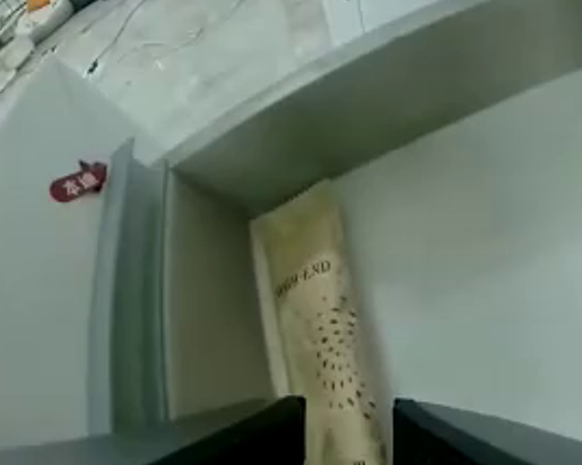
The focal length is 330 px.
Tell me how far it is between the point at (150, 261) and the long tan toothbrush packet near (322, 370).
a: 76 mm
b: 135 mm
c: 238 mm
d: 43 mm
a: 76 mm

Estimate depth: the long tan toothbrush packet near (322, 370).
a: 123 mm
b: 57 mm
a: 123 mm

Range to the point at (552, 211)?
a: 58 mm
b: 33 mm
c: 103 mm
c: 103 mm

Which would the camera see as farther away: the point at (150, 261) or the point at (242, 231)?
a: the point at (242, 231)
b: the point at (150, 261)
a: the point at (242, 231)

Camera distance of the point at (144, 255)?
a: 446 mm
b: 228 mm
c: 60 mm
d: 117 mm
d: 117 mm

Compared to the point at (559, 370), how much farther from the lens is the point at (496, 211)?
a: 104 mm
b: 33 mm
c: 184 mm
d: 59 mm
b: 33 mm

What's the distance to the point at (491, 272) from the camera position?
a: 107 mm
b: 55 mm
a: 107 mm

